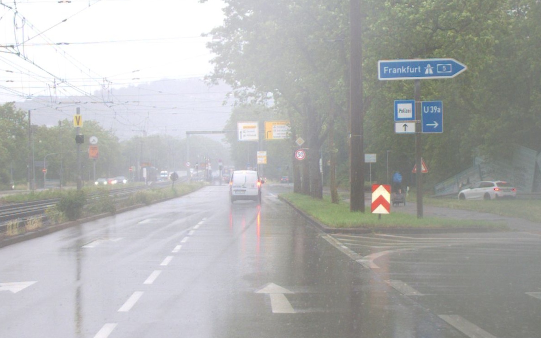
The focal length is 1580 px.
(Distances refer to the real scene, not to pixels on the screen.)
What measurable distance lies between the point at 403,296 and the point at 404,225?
186cm

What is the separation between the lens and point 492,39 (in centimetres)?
5568

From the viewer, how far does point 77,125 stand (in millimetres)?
51384

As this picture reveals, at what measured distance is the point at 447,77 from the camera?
147ft

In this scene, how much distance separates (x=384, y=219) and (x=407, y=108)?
440cm

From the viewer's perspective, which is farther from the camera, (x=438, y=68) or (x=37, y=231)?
(x=438, y=68)

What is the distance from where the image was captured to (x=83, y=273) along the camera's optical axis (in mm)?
51311

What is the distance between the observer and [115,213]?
5610cm

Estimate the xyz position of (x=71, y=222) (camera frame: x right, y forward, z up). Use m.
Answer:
(-5.59, 44.32, -1.49)

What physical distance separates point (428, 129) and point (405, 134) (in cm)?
72

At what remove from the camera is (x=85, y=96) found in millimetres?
51328

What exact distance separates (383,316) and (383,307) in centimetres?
23

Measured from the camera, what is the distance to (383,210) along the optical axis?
135 ft

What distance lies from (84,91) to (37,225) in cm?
1326

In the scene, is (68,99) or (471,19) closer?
(68,99)

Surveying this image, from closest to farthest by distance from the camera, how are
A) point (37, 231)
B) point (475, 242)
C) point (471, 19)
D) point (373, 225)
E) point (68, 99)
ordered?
point (37, 231), point (373, 225), point (475, 242), point (68, 99), point (471, 19)

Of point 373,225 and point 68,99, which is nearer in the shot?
point 373,225

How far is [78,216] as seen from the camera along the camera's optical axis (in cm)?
4579

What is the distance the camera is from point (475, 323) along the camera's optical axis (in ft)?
146

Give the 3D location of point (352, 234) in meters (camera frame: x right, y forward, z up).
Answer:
(2.12, 40.93, -1.68)

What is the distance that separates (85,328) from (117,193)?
7.74m

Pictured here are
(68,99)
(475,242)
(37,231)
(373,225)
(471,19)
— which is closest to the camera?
(37,231)

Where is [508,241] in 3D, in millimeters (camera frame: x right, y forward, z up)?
(5759, 38260, -1747)
